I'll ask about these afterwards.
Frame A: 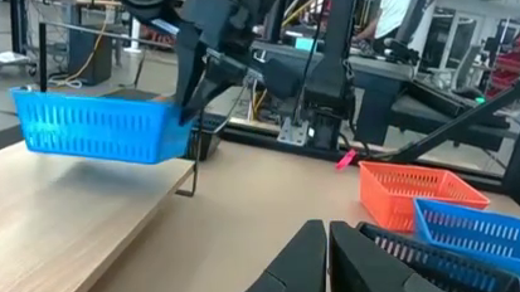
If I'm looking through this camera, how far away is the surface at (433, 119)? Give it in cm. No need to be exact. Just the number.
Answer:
104
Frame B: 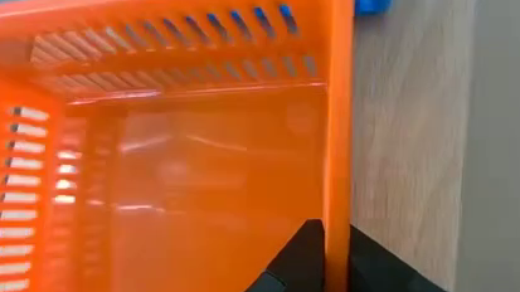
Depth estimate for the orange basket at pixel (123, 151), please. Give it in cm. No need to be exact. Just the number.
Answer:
21
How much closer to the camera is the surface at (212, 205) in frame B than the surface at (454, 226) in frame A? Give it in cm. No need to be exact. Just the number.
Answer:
29
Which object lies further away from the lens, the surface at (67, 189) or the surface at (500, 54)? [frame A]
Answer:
surface at (500, 54)
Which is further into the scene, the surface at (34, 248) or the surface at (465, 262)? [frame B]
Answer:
surface at (34, 248)
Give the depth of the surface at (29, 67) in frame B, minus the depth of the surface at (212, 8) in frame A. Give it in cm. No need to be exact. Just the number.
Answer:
-18
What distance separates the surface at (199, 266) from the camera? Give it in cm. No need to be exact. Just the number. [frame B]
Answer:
18
